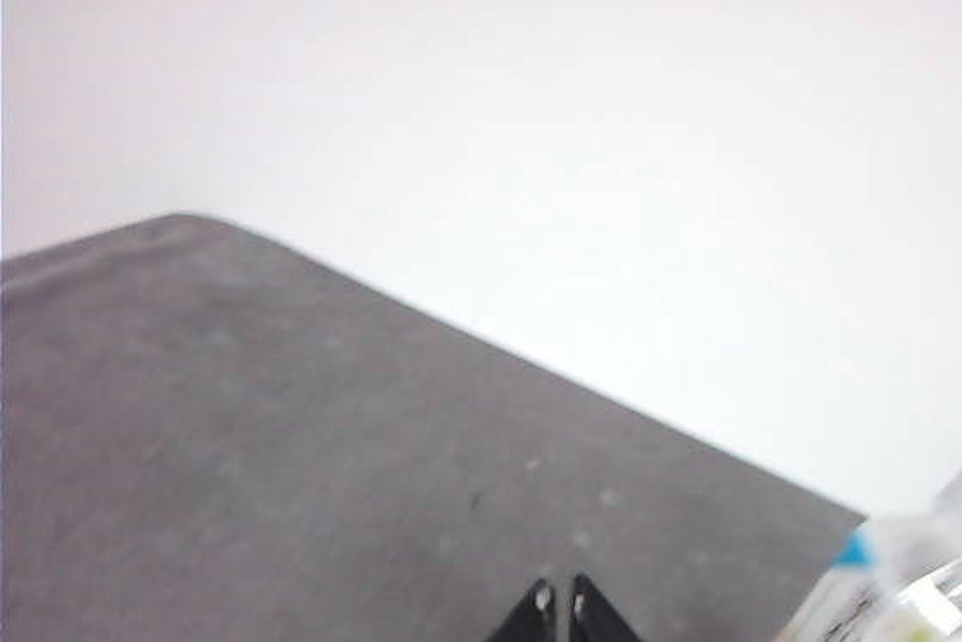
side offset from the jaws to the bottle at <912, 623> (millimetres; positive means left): -108
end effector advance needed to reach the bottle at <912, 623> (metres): 0.10
